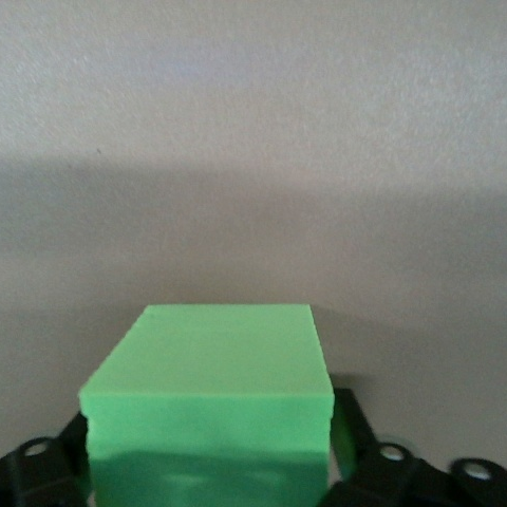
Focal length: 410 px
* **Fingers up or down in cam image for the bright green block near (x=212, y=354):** up
